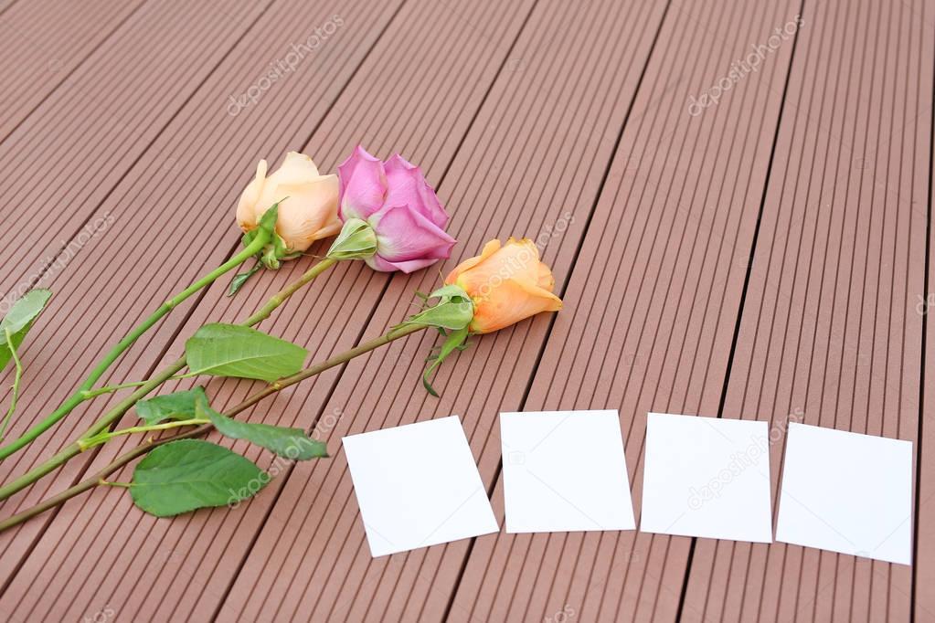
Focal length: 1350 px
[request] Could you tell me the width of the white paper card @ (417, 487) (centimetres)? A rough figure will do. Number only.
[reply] 10
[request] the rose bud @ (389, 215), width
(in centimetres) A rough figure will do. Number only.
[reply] 8
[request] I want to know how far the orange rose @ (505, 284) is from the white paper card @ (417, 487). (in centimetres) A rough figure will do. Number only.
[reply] 13
